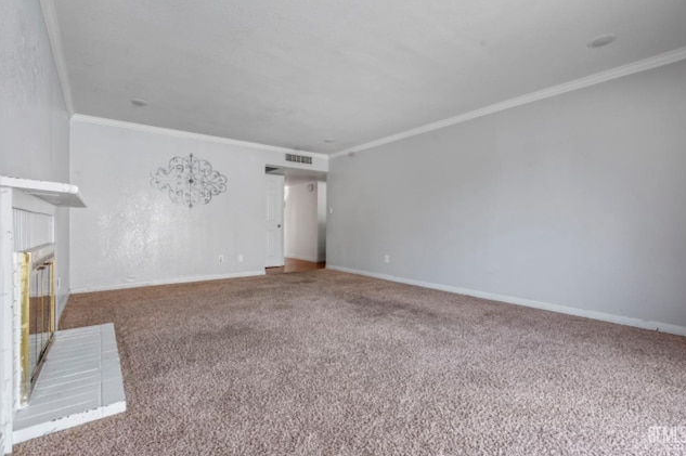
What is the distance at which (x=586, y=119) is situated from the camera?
3.43m

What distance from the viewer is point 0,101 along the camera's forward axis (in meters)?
1.33

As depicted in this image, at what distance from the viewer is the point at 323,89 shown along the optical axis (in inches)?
144

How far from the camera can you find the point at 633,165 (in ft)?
10.3

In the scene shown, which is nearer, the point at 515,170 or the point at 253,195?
the point at 515,170

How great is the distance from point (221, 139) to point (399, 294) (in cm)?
388

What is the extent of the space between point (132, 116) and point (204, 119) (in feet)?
3.03

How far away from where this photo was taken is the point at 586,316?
3403mm

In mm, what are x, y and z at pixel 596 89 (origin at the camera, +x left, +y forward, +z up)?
(-2574, 3367, 1407)

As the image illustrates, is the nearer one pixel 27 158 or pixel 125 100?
pixel 27 158

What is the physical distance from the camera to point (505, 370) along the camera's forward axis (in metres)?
2.12

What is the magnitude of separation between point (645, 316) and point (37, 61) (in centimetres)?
515

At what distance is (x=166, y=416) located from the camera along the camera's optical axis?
5.19 feet

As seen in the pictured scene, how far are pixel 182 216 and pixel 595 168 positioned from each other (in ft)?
18.1

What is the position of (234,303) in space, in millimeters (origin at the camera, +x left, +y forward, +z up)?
(1260, 3871, -883)

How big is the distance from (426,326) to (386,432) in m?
1.69

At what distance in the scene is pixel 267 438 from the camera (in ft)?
4.67

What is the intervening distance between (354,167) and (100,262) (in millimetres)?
4352

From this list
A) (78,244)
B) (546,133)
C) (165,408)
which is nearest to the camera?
(165,408)

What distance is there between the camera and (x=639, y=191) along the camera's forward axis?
10.2ft

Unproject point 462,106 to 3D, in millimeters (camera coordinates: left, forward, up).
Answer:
(-1508, 4198, 1534)

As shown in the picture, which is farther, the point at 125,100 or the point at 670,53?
the point at 125,100

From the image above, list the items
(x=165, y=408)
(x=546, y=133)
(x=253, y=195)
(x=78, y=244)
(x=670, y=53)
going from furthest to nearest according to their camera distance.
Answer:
(x=253, y=195) → (x=78, y=244) → (x=546, y=133) → (x=670, y=53) → (x=165, y=408)
